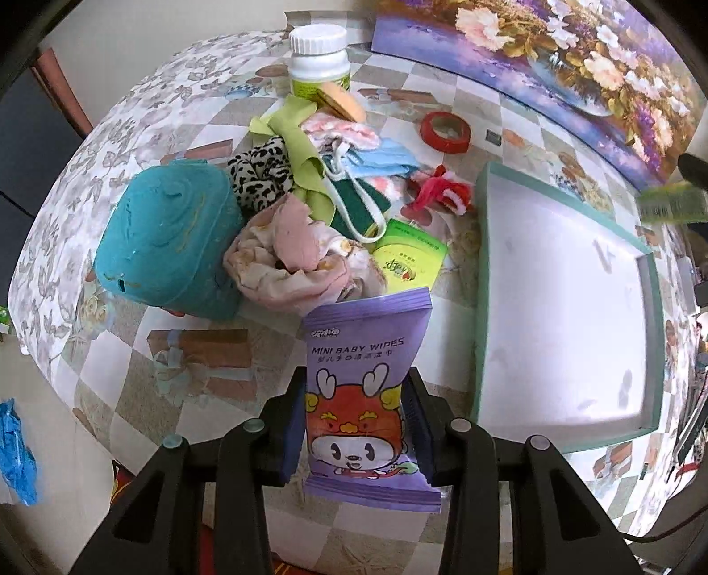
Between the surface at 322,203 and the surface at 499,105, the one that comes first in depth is the surface at 322,203.
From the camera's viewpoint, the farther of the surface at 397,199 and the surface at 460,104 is the surface at 460,104.
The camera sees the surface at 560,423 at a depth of 161 mm.
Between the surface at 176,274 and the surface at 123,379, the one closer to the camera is the surface at 176,274.
